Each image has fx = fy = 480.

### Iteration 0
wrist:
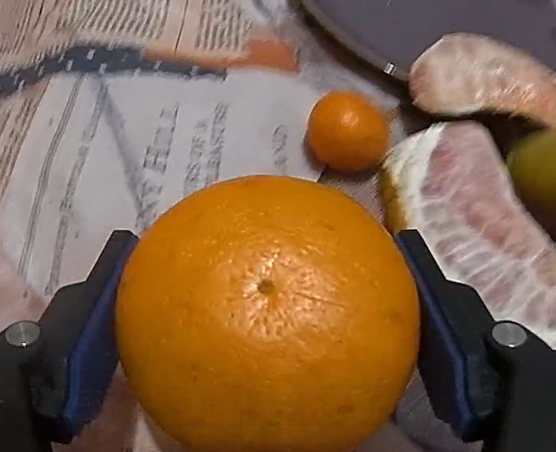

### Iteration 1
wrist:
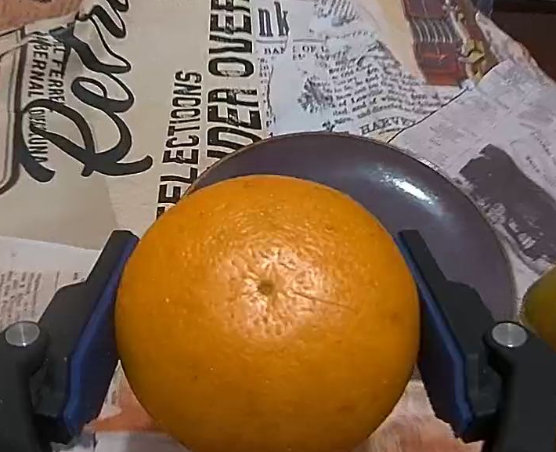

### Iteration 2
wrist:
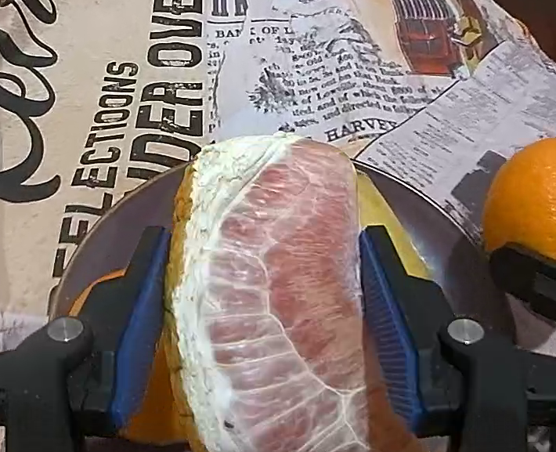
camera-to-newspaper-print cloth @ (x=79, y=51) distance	325 mm
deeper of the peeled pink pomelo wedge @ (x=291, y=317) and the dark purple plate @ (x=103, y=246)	the dark purple plate
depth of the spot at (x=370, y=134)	279 mm
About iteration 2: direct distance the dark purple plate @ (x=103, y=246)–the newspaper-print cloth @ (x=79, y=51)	202 mm
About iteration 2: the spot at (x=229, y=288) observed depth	108 mm
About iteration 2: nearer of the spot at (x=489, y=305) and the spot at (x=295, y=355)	the spot at (x=295, y=355)
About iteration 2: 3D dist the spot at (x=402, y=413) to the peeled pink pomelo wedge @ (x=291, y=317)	35 mm
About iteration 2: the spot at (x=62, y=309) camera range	179 mm
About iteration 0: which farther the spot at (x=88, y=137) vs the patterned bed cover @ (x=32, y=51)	the patterned bed cover @ (x=32, y=51)
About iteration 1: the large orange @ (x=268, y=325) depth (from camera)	80 mm
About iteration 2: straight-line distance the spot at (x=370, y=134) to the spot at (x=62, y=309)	195 mm
